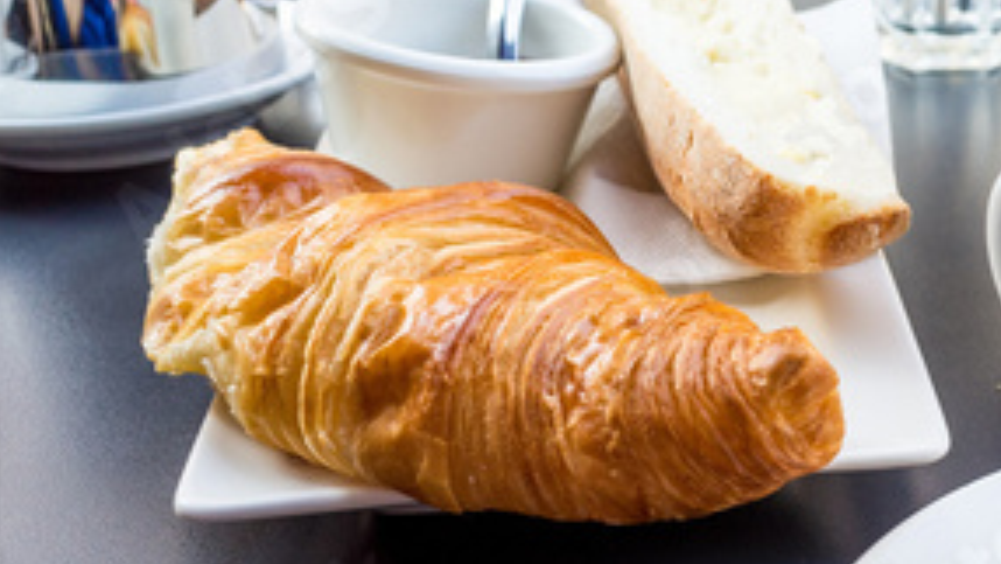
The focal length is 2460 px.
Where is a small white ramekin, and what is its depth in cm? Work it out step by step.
Pixel: (449, 78)
Opposite edges: (302, 40), (586, 103)
Span in pixels = sqrt((586 - 302)^2 + (103 - 40)^2) = 291 px
Physical span ≈ 7.1 cm
Depth = focal length * physical span / span in pixels = 2460 * 7.1 / 291 = 60.0 cm
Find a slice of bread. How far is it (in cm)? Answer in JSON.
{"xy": [740, 103], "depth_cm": 61.6}
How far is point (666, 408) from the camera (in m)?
0.46
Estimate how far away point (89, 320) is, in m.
0.57
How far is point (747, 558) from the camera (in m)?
0.47
